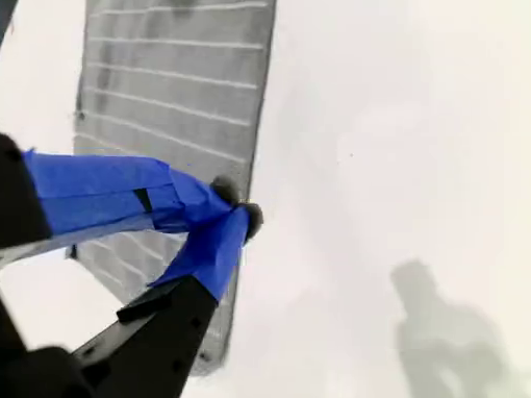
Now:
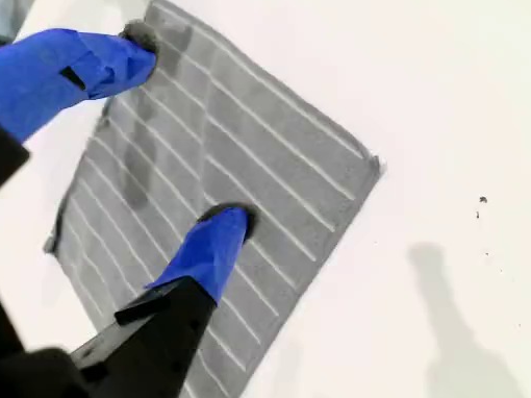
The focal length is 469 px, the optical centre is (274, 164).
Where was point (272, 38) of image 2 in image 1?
out of view
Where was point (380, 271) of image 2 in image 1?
out of view
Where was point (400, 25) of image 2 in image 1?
out of view
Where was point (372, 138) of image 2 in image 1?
out of view
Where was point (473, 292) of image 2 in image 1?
out of view
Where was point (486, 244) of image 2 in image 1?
out of view
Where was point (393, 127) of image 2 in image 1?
out of view
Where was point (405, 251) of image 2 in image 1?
out of view
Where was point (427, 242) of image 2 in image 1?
out of view
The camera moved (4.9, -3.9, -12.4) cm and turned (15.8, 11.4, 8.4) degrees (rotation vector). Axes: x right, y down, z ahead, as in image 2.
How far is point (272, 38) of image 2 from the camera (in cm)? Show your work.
Match in image 1: out of view, so can't triangulate
Depth ~ 33.2 cm
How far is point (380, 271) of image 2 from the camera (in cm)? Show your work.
Match in image 1: out of view, so can't triangulate
Depth ~ 27.4 cm
